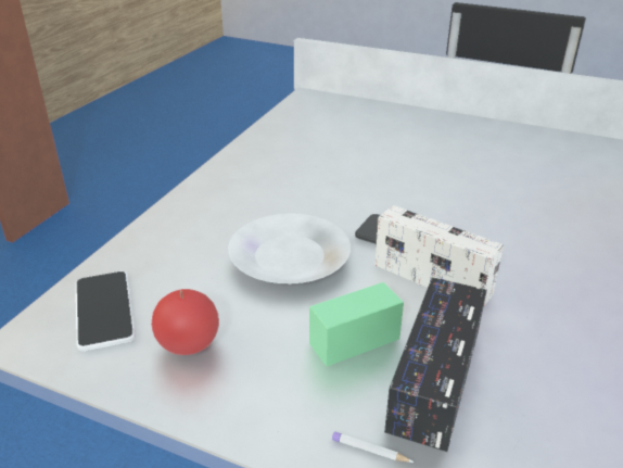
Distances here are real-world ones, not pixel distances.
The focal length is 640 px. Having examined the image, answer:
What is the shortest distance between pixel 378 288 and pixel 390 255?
0.416 feet

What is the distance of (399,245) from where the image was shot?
905mm

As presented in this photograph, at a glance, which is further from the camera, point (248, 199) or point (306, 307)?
point (248, 199)

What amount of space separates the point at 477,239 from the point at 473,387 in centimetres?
20.3

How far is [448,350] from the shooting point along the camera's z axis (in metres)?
0.70

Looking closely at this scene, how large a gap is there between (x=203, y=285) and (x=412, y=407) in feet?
1.23

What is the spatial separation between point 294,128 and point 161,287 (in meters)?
0.56

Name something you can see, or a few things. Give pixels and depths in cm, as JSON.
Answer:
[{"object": "block", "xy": [355, 323], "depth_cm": 76.2}, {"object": "box", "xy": [435, 251], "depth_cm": 87.0}, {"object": "phone", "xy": [103, 311], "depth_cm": 85.1}, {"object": "plate", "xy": [289, 248], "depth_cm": 98.2}]

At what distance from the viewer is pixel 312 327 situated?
78.8 cm

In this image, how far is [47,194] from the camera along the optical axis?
2595mm

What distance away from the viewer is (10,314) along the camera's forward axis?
213.4 centimetres

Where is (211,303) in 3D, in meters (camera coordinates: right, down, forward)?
(-0.123, 0.085, 0.782)

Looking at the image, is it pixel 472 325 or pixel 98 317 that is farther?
pixel 98 317

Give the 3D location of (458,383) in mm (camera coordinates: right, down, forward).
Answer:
(152, 154, 663)

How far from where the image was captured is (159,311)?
0.76 metres

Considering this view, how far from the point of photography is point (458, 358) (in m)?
0.69

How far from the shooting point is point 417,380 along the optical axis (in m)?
0.67

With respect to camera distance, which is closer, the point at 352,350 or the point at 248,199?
the point at 352,350
